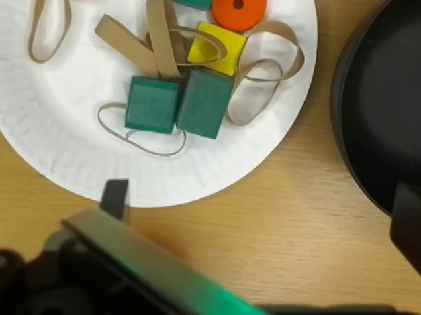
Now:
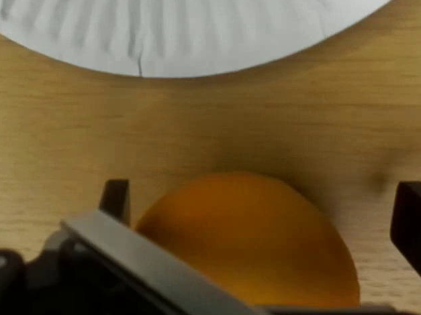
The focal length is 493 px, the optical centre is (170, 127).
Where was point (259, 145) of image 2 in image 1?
[167, 239]
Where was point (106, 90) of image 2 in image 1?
[93, 206]
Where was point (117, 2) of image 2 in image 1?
[108, 168]
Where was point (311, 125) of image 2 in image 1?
[191, 231]
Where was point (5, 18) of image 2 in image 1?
[52, 171]
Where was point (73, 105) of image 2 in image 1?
[74, 212]
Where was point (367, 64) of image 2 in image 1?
[218, 206]
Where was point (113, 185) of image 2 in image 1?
on the gripper
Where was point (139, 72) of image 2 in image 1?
hidden
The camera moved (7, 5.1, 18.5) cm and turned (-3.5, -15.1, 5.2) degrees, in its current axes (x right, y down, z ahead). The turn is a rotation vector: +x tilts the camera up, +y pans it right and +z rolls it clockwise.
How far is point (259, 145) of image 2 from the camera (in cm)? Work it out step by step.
Match in image 1: (167, 239)
Lens distortion: small
Without the rotation = (167, 239) rotated by (3.5, 15.1, -5.2) degrees = (308, 205)
Shift in y = 205 - 145 = 60 px
Pixels from centre = 205 - 127 = 78 px
Depth = (focal length * move down - pixels from centre * move ahead) / shift = (493 * 5.1 - 78 * 18.5) / 60 = (2514.3 - 1443) / 60 = 1071.3 / 60 = 17.9 cm
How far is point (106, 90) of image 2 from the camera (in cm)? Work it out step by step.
Match in image 1: (93, 206)
Lens distortion: small
Without the rotation = (93, 206) rotated by (3.5, 15.1, -5.2) degrees = (230, 176)
Shift in x = 230 - 106 = 124 px
Pixels from centre = 230 - 170 = 60 px
Depth = (focal length * move right - pixels from centre * move ahead) / shift = (493 * 7 - 60 * 18.5) / 124 = (3451 - 1110) / 124 = 2341 / 124 = 18.9 cm
